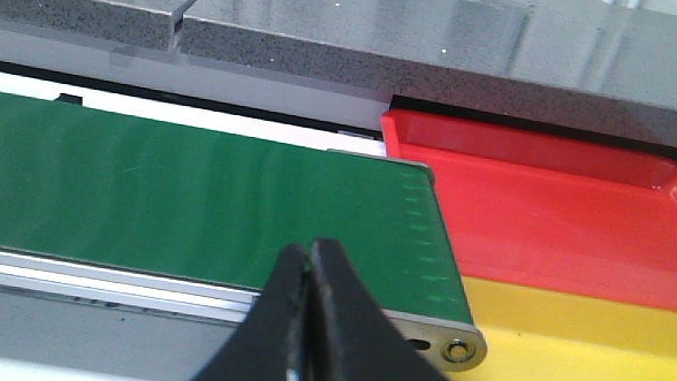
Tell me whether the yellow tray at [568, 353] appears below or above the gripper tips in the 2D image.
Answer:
The yellow tray at [568, 353] appears below the gripper tips in the 2D image.
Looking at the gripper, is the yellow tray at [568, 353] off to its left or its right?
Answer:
I'm going with right.
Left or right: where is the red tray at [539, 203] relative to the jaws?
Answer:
Right, no doubt.
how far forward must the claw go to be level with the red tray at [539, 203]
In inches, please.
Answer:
That'd be 13.9 in.
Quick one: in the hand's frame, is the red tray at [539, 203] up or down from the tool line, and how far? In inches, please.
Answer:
Shift 6.6 in down.
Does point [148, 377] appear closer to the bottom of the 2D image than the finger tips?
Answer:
Yes.
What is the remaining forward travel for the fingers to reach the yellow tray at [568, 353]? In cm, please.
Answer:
That'd be 17.7 cm.
